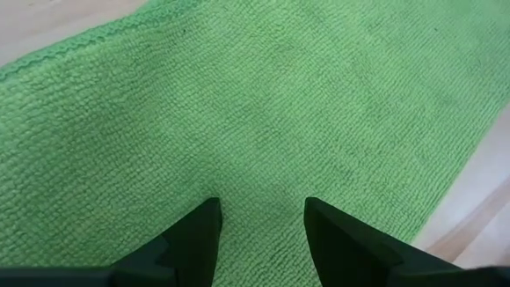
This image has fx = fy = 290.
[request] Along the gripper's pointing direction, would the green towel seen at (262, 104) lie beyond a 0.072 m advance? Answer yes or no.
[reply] no
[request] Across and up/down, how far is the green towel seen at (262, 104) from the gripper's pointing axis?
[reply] right: 0.003 m / up: 0.036 m
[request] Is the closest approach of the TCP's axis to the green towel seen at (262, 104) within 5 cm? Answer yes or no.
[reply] yes
